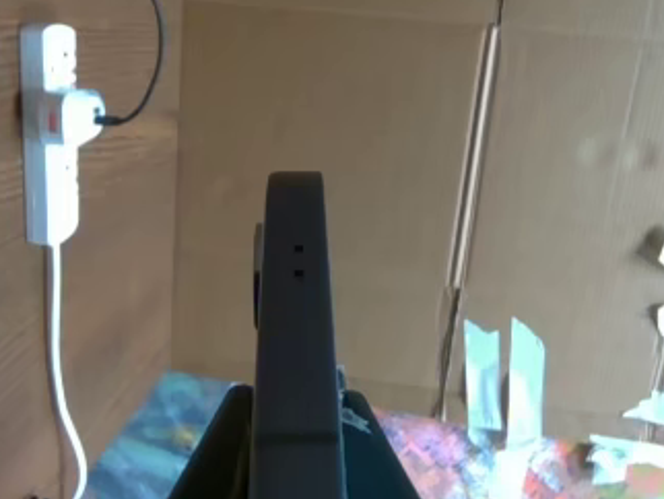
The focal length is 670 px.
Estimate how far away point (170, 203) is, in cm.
101.6
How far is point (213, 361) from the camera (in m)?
1.099
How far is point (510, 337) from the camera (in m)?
1.005
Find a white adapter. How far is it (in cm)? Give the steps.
Location: (62, 108)
Edge pixels: (62, 25), (62, 242)
Span in pixels = 242 − 25 = 217 px
Physical span ≈ 20.8 cm
Depth = focal length × physical span ÷ span in pixels = 670 × 20.8 ÷ 217 = 64.2 cm
